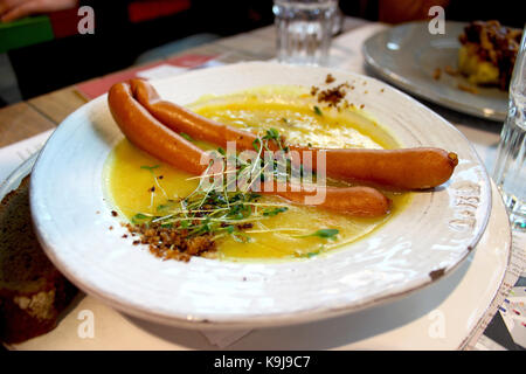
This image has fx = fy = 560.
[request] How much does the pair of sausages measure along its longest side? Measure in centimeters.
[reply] Roughly 21.4 cm
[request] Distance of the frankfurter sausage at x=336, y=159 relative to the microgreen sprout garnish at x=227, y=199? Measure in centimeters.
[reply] Roughly 7.5 cm
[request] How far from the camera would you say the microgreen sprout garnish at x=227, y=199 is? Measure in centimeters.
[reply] Roughly 33.6 cm
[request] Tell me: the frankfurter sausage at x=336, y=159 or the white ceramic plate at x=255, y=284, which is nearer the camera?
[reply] The white ceramic plate
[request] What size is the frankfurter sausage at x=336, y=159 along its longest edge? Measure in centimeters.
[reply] Roughly 20.0 cm
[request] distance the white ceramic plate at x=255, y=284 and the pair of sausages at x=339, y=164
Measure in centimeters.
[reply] Roughly 11.8 cm
